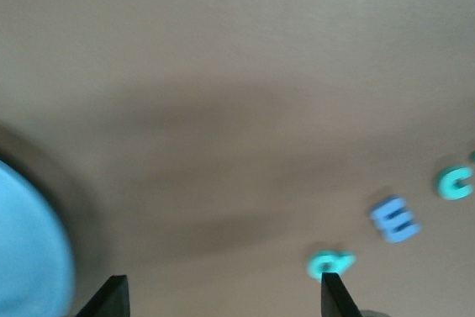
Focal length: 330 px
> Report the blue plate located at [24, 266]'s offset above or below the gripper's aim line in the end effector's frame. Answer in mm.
down 32
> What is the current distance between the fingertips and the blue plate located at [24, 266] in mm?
188
